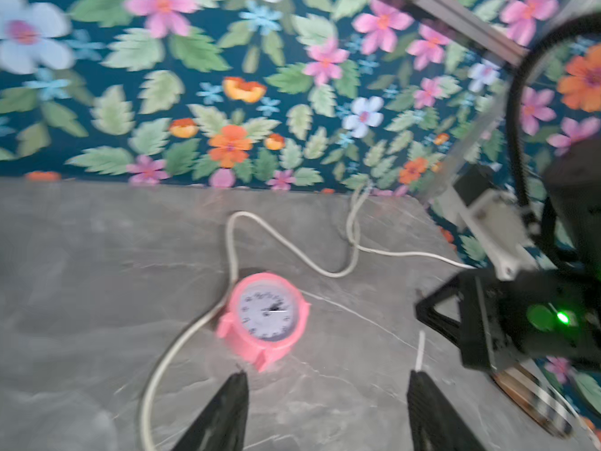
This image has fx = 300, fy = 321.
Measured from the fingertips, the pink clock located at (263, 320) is 309 mm away.
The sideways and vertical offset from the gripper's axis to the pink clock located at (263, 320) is 89 mm to the left and 194 mm down.
